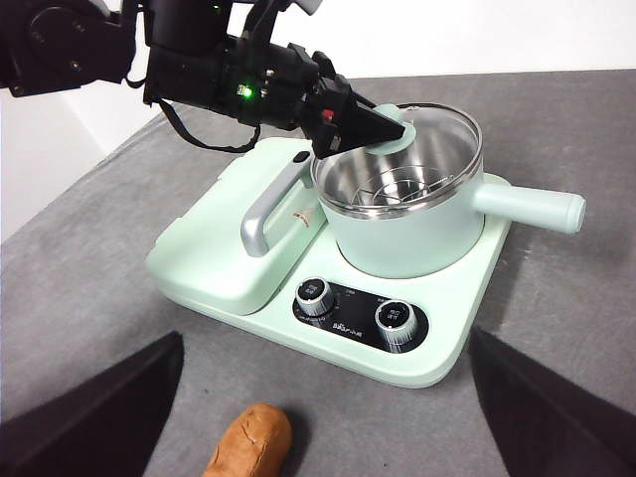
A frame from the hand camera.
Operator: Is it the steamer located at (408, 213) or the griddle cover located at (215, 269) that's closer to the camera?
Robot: the steamer
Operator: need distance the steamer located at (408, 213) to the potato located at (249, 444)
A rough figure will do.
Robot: about 225 mm
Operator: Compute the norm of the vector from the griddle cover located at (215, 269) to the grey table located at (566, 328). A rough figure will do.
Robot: about 336 mm
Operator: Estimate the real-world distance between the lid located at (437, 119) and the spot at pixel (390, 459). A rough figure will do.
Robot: about 302 mm
